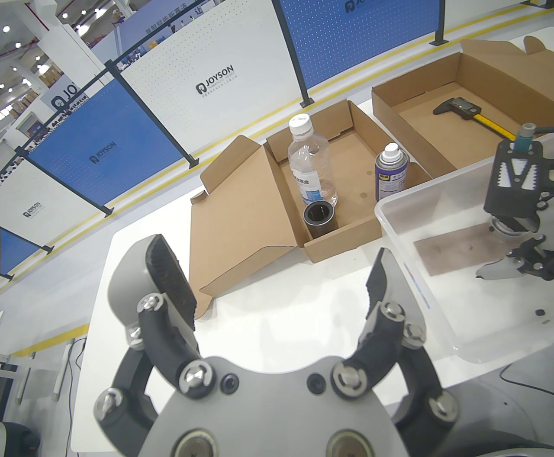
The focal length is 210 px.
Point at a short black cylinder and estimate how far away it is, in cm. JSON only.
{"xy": [320, 219], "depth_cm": 35.0}
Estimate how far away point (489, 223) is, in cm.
28.7
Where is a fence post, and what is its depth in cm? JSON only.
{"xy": [439, 40], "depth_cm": 183.7}
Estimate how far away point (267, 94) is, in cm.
212.7
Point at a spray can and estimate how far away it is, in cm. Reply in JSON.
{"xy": [391, 164], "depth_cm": 28.8}
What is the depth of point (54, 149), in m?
2.104
